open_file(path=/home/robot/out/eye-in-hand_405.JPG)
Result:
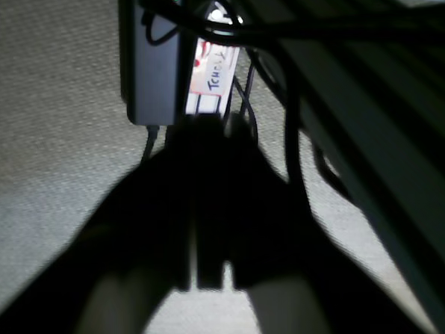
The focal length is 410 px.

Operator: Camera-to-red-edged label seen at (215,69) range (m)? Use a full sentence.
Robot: In this image, the depth of the red-edged label seen at (215,69) is roughly 0.581 m.
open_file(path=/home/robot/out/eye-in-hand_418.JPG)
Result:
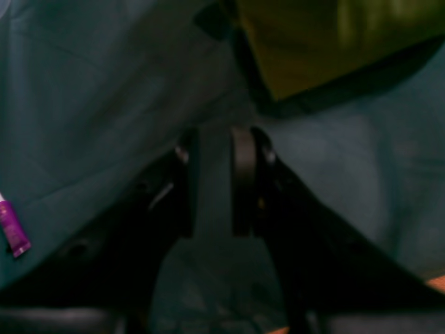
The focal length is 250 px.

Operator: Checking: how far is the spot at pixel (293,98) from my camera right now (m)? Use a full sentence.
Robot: The z-distance from the camera to the spot at pixel (293,98) is 0.215 m.
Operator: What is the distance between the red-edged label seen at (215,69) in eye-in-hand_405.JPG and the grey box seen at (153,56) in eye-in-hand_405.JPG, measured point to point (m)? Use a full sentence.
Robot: The red-edged label seen at (215,69) in eye-in-hand_405.JPG and the grey box seen at (153,56) in eye-in-hand_405.JPG sit about 0.088 m from each other.
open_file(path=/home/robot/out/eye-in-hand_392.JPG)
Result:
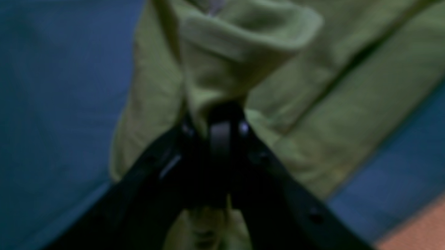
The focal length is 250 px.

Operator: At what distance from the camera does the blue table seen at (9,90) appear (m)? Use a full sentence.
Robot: The distance between the camera and the blue table seen at (9,90) comes out to 0.271 m.
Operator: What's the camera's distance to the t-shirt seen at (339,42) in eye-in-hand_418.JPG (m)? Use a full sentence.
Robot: The t-shirt seen at (339,42) in eye-in-hand_418.JPG appears at a camera distance of 0.176 m.
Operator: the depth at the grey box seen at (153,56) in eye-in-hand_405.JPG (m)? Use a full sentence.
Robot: Along the camera's viewing axis, the grey box seen at (153,56) in eye-in-hand_405.JPG is 0.561 m out.
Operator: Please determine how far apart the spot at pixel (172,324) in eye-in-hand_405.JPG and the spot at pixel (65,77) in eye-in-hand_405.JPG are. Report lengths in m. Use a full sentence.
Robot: Measured in 3D, the distance from the spot at pixel (172,324) in eye-in-hand_405.JPG to the spot at pixel (65,77) in eye-in-hand_405.JPG is 0.724 m.
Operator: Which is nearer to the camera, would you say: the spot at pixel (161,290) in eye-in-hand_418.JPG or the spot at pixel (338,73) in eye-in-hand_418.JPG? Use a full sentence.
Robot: Checking the spot at pixel (161,290) in eye-in-hand_418.JPG against the spot at pixel (338,73) in eye-in-hand_418.JPG, the one with less depth is the spot at pixel (338,73) in eye-in-hand_418.JPG.
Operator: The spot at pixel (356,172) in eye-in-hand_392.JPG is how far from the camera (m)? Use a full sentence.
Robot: Relative to the camera, the spot at pixel (356,172) in eye-in-hand_392.JPG sits at a depth of 0.181 m.
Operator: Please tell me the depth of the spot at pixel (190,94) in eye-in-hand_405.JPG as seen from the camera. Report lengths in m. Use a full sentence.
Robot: Seen from the camera, the spot at pixel (190,94) in eye-in-hand_405.JPG lies at a depth of 0.599 m.
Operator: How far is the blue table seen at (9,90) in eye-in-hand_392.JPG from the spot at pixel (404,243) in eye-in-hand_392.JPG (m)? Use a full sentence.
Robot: A straight line from the blue table seen at (9,90) in eye-in-hand_392.JPG to the spot at pixel (404,243) in eye-in-hand_392.JPG would be 0.400 m long.
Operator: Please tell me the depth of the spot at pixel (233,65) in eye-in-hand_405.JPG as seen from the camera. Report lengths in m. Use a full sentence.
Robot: The range from the camera to the spot at pixel (233,65) in eye-in-hand_405.JPG is 0.581 m.
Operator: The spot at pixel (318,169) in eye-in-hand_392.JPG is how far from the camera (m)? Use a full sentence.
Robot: The distance from the camera to the spot at pixel (318,169) in eye-in-hand_392.JPG is 0.183 m.
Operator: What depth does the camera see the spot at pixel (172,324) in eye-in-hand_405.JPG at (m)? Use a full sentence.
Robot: Along the camera's viewing axis, the spot at pixel (172,324) in eye-in-hand_405.JPG is 1.069 m out.
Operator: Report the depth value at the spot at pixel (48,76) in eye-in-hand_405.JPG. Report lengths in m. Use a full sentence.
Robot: The distance between the camera and the spot at pixel (48,76) in eye-in-hand_405.JPG comes out to 0.610 m.
